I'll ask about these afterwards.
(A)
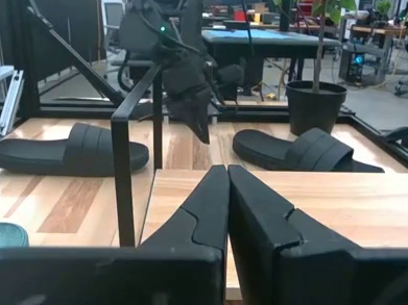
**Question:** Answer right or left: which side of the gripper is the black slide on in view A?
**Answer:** Right.

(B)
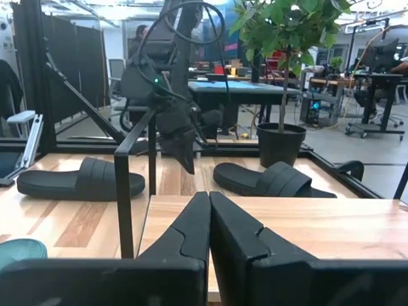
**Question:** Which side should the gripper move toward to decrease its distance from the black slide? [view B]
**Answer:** Right.

